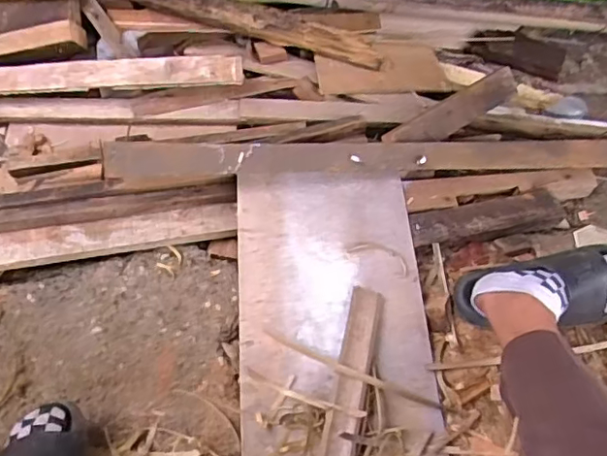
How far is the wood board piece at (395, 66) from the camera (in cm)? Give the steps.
Edges: (315, 71), (441, 67)
True size ≈ 26.2 cm
Size in pixels = √((441 − 315)² + (71 − 67)²) = 126 px
Focal length ≈ 580 px
Depth = focal length × true size / size in pixels = 580 × 26.2 / 126 = 120.6 cm
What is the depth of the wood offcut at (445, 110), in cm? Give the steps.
Edges: (383, 142), (509, 68)
True size ≈ 26.7 cm
Size in pixels = √((509 − 383)² + (142 − 68)²) = 146 px
Depth = focal length × true size / size in pixels = 580 × 26.7 / 146 = 106.1 cm
